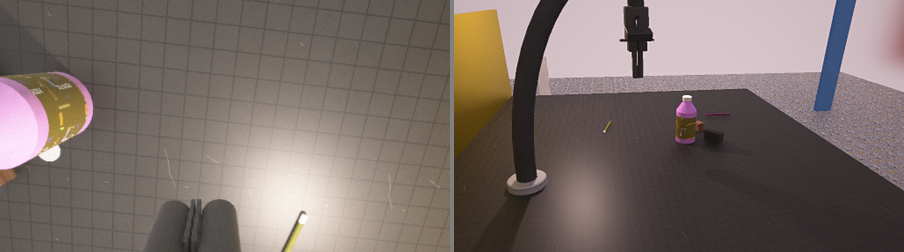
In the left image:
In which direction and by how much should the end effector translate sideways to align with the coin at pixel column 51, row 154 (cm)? left 17.0
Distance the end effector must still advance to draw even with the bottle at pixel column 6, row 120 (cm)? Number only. 9.9
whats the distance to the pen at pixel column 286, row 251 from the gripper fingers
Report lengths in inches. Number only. 10.8
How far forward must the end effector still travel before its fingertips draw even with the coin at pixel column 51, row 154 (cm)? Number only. 22.0
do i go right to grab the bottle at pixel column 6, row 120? No
